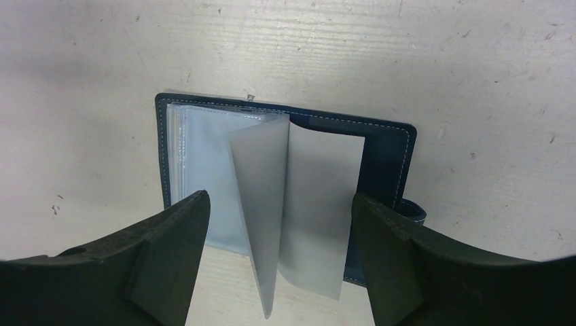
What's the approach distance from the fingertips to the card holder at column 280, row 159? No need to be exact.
Looks like 2 cm.

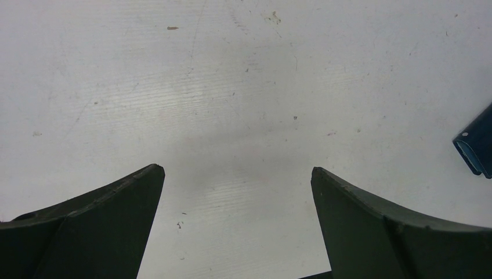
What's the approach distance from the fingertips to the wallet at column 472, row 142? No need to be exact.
Looks like 15 cm.

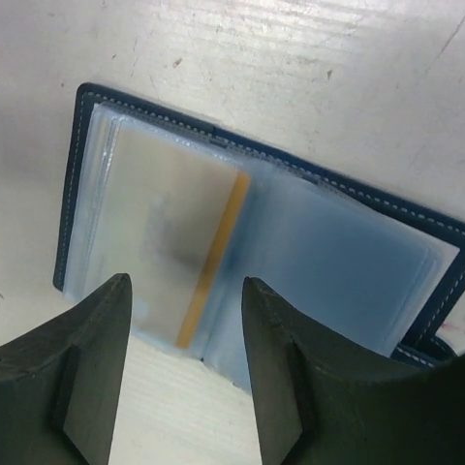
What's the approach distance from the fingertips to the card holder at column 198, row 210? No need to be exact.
Looks like 3 cm.

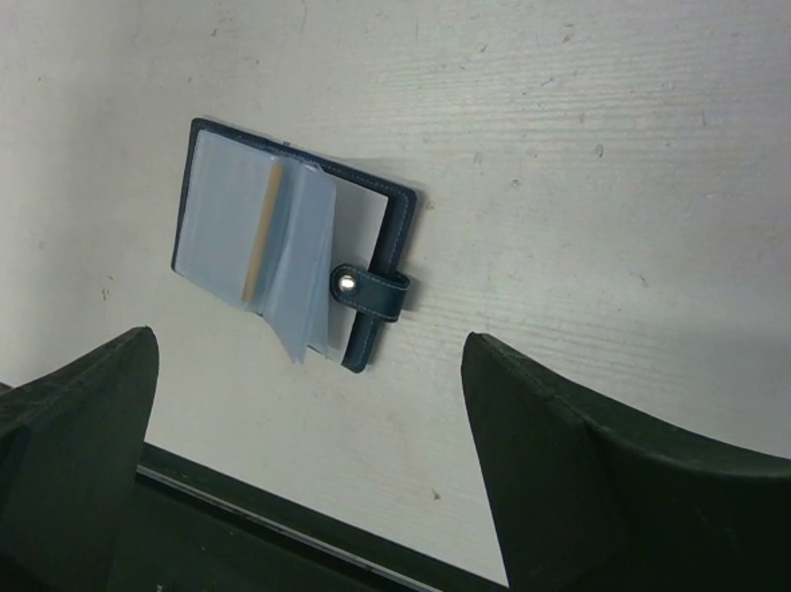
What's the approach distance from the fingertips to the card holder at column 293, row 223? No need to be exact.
Looks like 15 cm.

